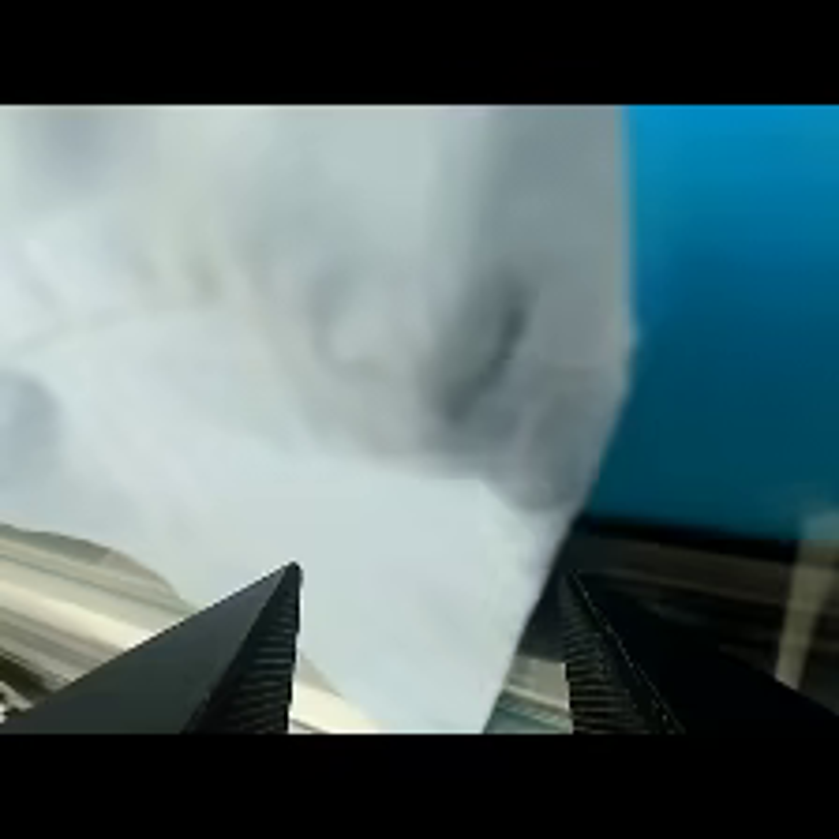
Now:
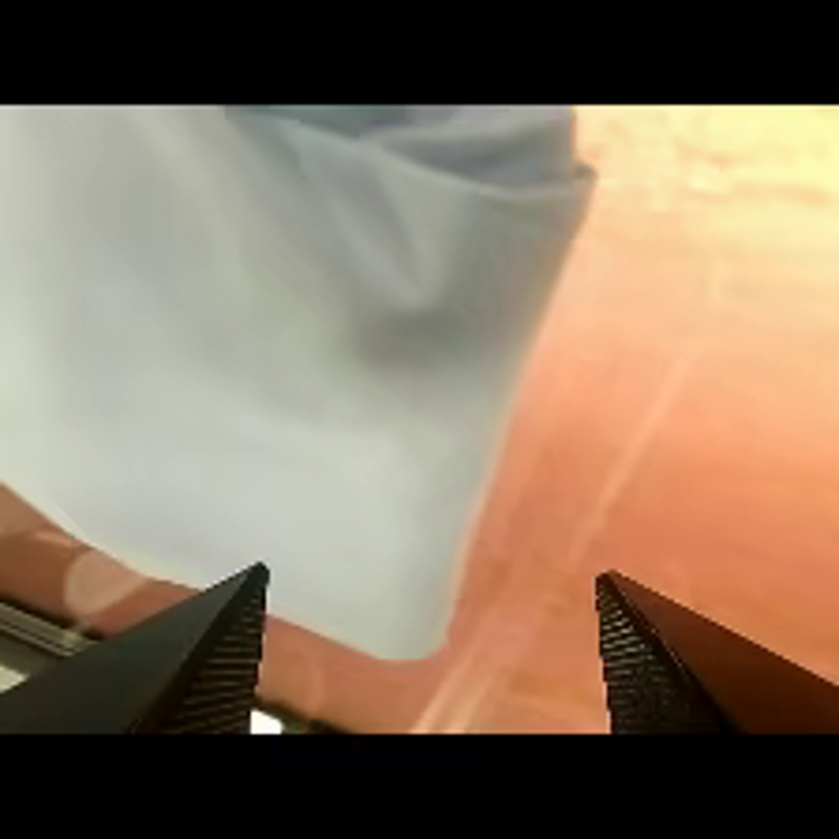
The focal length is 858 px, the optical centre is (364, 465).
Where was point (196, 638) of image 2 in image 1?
on the gripper
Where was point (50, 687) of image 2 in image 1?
on the gripper
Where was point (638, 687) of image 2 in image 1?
on the gripper
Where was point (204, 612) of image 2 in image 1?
on the gripper
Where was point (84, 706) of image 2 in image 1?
on the gripper
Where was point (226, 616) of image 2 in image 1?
on the gripper
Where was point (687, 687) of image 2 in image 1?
on the gripper
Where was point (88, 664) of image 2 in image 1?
on the gripper
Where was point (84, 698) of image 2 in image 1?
on the gripper
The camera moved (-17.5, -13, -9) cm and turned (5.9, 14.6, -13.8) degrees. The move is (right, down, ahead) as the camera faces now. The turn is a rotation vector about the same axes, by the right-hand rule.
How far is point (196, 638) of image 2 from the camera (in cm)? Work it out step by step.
In image 1: it moves with the camera, so can't triangulate
Depth by eye ~ 13.1 cm
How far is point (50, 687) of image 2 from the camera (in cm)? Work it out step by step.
In image 1: it moves with the camera, so can't triangulate
Depth by eye ~ 11.1 cm
